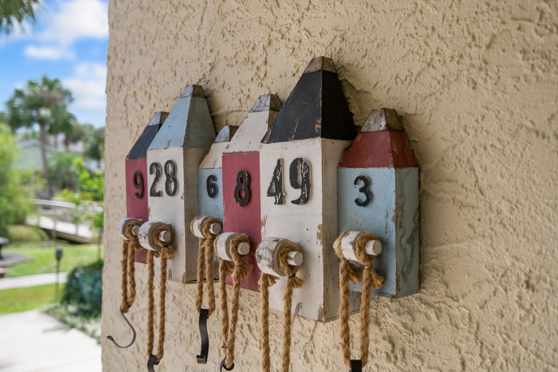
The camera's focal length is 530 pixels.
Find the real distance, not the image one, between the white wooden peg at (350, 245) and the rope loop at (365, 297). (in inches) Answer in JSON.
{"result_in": 2.2}
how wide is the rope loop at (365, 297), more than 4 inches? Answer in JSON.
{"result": false}
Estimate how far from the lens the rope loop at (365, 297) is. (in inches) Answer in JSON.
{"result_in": 21.0}
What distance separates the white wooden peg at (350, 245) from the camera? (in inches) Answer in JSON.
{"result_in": 20.6}
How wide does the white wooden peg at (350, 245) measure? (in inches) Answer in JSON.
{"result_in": 1.1}
